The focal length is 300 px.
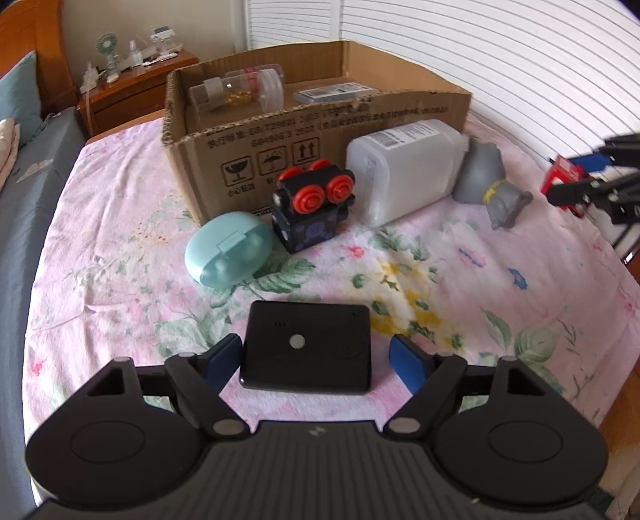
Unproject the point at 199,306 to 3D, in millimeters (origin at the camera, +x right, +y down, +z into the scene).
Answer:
(-72, 23, 171)

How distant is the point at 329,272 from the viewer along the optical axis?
0.614 ft

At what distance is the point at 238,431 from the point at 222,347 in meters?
0.07

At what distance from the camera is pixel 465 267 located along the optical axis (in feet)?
0.62

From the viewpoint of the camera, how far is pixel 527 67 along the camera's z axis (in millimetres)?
308

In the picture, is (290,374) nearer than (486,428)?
No

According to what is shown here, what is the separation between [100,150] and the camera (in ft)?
0.97

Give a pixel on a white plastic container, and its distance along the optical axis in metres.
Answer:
(404, 168), 0.172 metres

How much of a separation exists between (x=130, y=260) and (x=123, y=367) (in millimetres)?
139

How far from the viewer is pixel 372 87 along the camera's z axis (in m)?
0.34

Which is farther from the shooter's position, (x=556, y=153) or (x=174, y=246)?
(x=556, y=153)

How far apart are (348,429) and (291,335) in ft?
0.29

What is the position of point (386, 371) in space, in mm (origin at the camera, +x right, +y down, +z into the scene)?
(36, 54, 148)

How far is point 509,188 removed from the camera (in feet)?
0.60

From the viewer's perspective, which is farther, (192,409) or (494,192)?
(494,192)

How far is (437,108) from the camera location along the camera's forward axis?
0.20 m

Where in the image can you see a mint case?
(228,250)

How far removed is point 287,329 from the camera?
14.8 cm

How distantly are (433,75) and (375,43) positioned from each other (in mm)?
471
